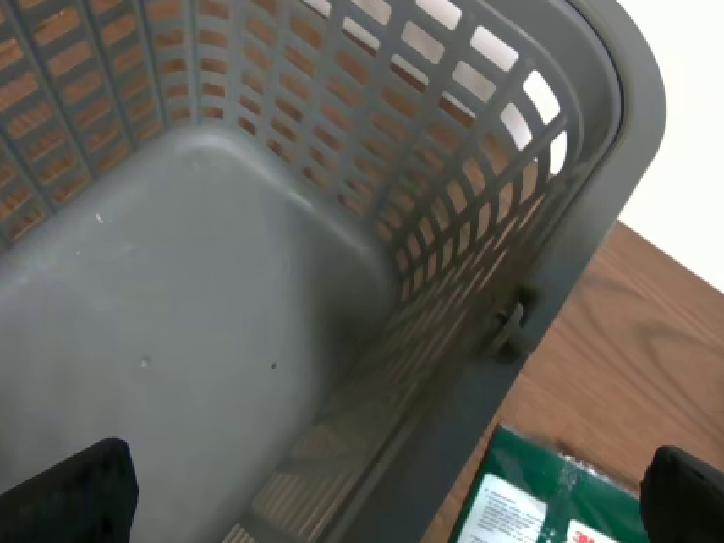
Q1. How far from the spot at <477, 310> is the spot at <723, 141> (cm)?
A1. 37.7 centimeters.

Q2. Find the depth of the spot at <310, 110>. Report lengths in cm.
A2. 39.7 centimeters.

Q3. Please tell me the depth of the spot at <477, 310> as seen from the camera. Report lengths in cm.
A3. 19.6 centimeters.

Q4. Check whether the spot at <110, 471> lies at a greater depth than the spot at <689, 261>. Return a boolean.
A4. False

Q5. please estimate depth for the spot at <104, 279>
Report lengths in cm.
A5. 41.5 centimeters.

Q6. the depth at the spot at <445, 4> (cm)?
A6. 27.4 centimeters.

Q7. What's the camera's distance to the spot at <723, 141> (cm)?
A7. 44.1 centimeters.

